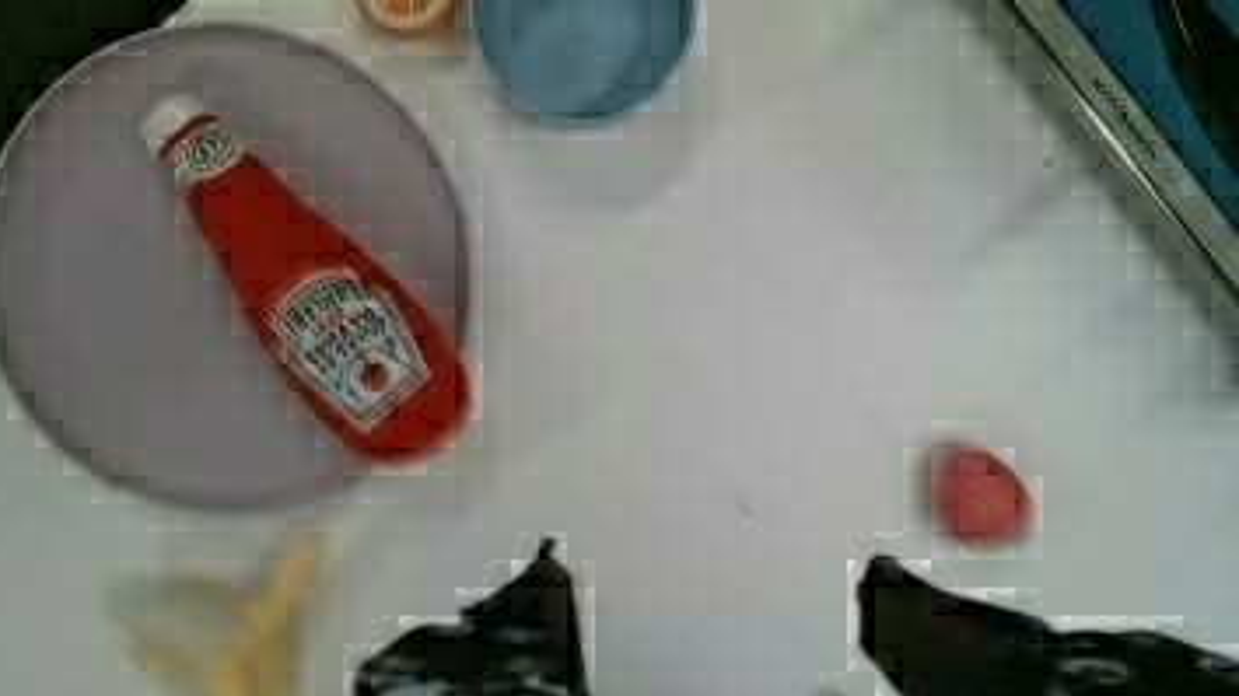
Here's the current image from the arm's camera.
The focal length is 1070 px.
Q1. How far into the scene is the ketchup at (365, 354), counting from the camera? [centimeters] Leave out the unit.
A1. 48.6

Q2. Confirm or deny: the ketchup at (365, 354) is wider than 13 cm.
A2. No

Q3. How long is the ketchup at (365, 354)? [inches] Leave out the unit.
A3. 8.5

